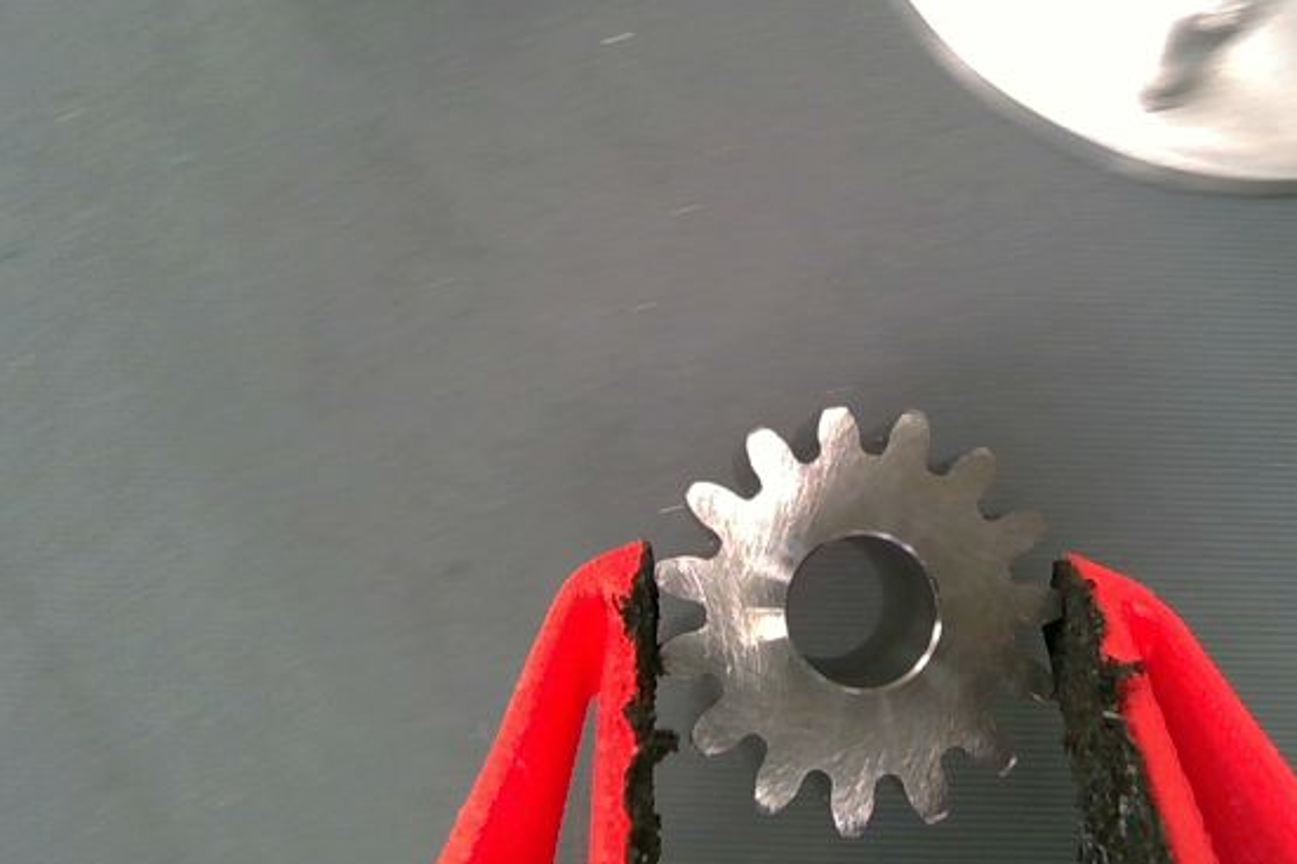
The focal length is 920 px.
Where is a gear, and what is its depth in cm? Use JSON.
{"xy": [853, 728], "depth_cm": 8.9}
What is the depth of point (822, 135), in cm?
14.8
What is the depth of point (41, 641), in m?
0.135
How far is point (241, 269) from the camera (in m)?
0.143
